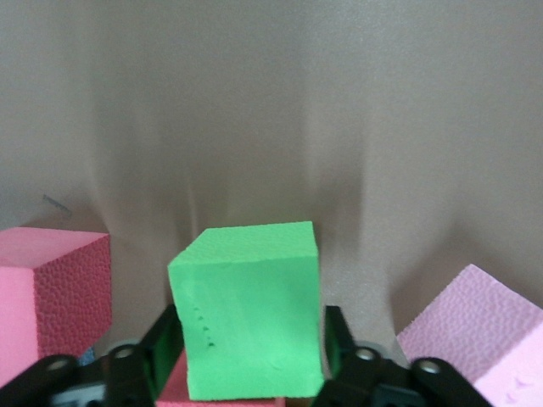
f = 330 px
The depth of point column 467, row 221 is 18 cm.
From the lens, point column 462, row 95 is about 17 cm away.
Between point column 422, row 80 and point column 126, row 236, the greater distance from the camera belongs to point column 126, row 236.
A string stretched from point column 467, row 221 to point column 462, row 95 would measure 7 cm.
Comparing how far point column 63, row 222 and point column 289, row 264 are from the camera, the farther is point column 63, row 222.
